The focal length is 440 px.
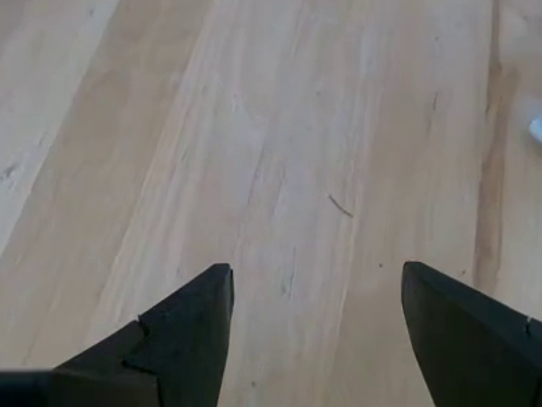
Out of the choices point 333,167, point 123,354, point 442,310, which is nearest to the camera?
point 123,354

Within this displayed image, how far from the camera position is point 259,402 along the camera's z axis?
0.158 metres

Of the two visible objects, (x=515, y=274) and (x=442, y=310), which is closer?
(x=442, y=310)

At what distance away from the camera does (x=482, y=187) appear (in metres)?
0.184

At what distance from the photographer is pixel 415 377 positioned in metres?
0.159

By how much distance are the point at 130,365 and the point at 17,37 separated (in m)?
0.222

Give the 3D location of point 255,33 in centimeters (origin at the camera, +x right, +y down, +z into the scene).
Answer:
(-0.8, -8.3, 21.7)

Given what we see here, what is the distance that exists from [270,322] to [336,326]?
0.081 ft

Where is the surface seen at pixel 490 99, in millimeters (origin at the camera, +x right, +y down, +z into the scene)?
(99, -47, 198)

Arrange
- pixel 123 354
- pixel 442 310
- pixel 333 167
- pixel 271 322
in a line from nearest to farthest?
pixel 123 354, pixel 442 310, pixel 271 322, pixel 333 167

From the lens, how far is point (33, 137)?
0.659ft

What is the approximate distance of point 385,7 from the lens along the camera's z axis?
0.219m

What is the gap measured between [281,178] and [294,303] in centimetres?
5.2

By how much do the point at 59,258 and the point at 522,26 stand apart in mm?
236

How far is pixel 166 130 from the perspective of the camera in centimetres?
19.9

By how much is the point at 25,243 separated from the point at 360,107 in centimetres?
15.5

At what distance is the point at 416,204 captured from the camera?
18.2 centimetres

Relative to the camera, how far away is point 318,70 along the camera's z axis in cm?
20.7

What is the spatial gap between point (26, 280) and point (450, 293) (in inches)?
6.39

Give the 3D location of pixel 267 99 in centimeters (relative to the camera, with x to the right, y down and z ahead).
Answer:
(-0.2, -4.8, 20.3)

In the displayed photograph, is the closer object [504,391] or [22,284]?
[504,391]

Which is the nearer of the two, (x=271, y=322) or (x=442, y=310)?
(x=442, y=310)

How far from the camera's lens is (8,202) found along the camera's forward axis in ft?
0.623
